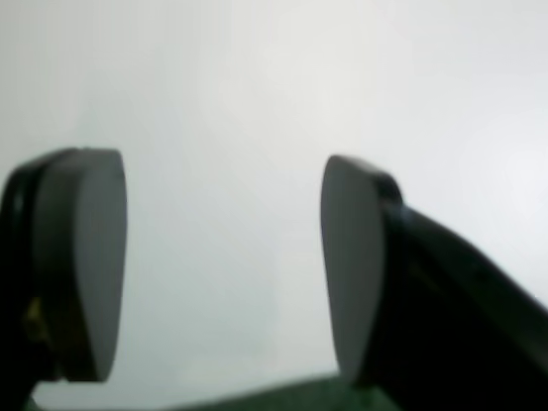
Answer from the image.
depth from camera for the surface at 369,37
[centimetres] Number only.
33.1
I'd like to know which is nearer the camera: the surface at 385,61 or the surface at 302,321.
surface at 302,321
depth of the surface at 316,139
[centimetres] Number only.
30.7
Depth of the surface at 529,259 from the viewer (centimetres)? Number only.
28.2
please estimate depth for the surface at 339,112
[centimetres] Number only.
31.3
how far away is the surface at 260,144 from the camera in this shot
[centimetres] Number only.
30.3
